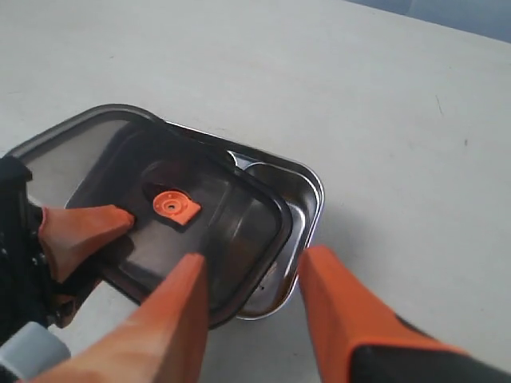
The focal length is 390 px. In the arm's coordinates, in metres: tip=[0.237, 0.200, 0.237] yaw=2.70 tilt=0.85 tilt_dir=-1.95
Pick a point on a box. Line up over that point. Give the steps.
Box: at (308, 199)
Where the gripper would land: (269, 352)
Gap right in the picture ≈ 0.041 m
Gap up in the picture ≈ 0.136 m
Picture right, in the arm's axes = (cos(yaw), sin(yaw)) = (cos(2.70), sin(2.70)) = (-0.904, 0.427)
Picture up, in the arm's axes = (-sin(yaw), cos(yaw)) = (-0.427, -0.904)
Move = gap right * picture right + gap up * picture up = 0.041 * (-0.904, 0.427) + 0.136 * (-0.427, -0.904) = (-0.095, -0.105) m
Goal = tip + move = (0.237, 0.200) + (-0.095, -0.105) = (0.142, 0.095) m
Length of the move = sqrt((-0.095)^2 + (-0.105)^2) = 0.142 m
Already lined up (within 0.02 m)? 0.142 >= 0.02, so no
